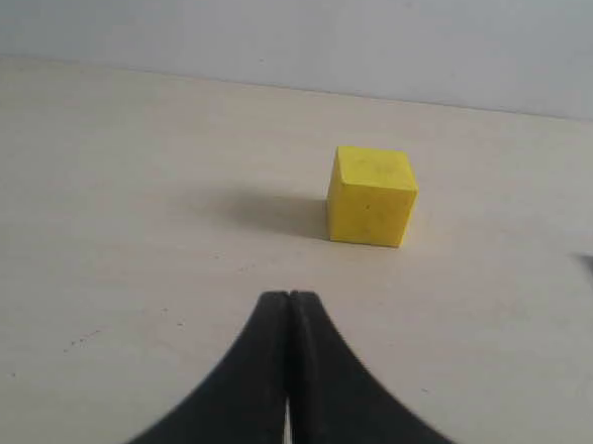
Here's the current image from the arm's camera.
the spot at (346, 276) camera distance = 38.7cm
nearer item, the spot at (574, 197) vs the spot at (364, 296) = the spot at (364, 296)
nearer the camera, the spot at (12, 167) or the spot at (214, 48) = the spot at (12, 167)
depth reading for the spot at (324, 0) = 59.5cm
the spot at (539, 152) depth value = 59.5cm
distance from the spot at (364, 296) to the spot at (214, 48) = 41.4cm
